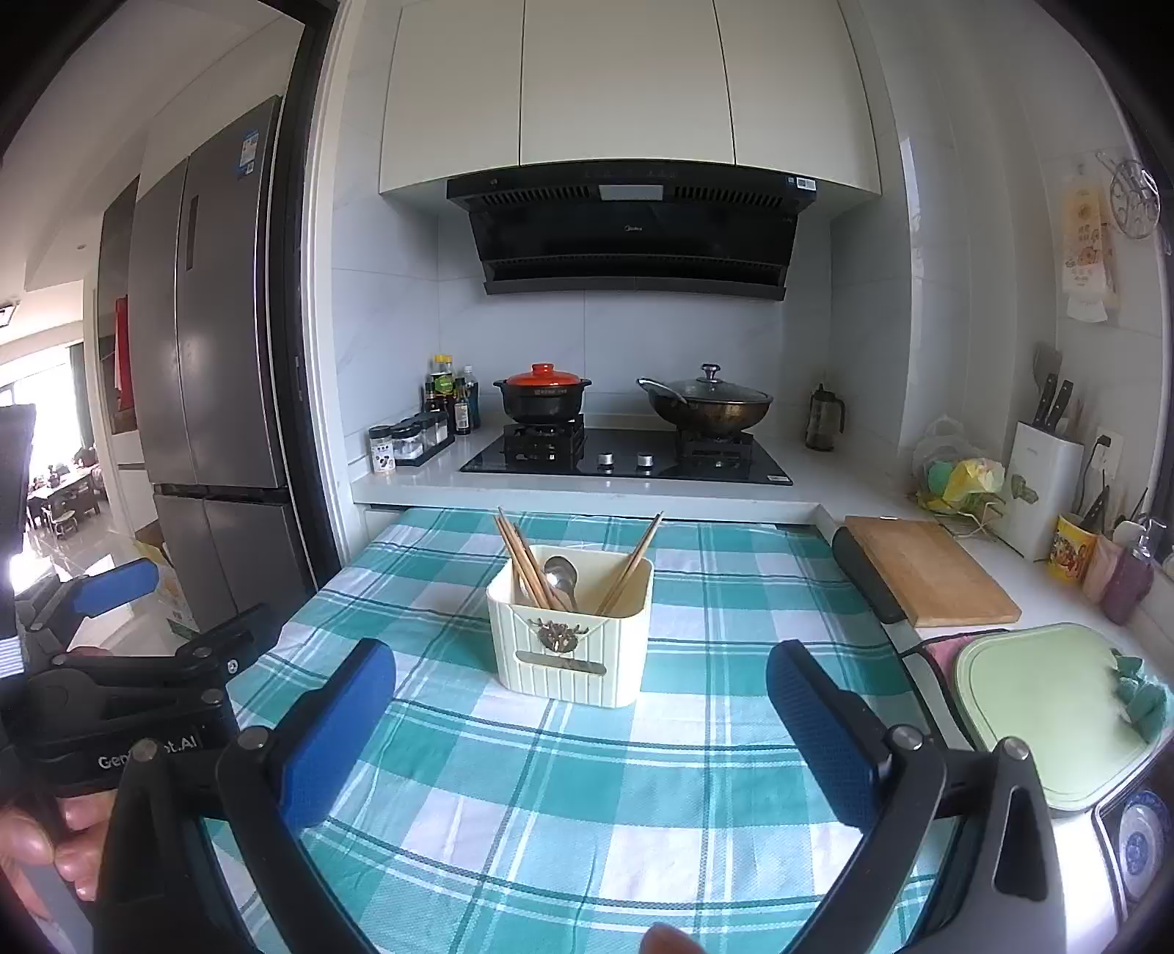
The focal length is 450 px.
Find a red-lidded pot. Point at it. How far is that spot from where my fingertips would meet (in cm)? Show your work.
Where the fingertips would meet: pixel (582, 631), depth ≈ 12.9 cm
Red-lidded pot: pixel (540, 395), depth ≈ 107.6 cm
Ahead = object depth - fingertip depth = 107.6 - 12.9 = 94.7 cm
Right of the fingertips ≈ -9.5 cm
Down from the fingertips ≈ -30.7 cm
Distance = √(ahead² + right² + down²) = √(94.7² + (-9.5)² + (-30.7)²) = 100.0 cm
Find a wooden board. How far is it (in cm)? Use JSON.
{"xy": [935, 581], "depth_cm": 49.0}
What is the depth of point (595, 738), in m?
0.41
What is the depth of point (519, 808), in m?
0.33
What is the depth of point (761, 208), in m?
0.90
